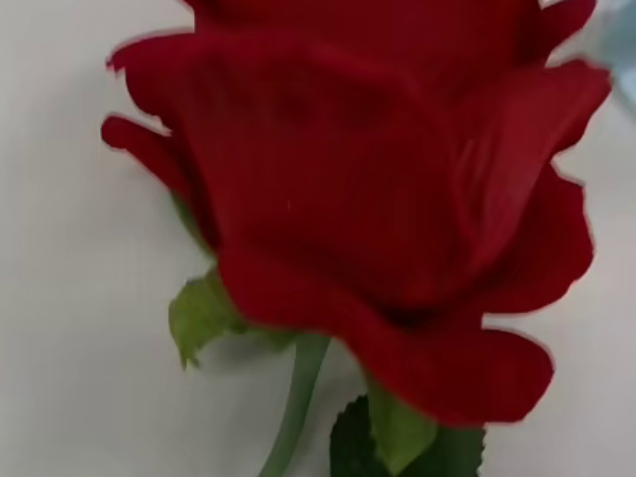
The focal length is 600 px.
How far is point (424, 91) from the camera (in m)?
0.072
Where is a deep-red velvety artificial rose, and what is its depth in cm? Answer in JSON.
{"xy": [348, 110], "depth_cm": 7.3}
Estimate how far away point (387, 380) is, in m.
0.072
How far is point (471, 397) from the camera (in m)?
0.076
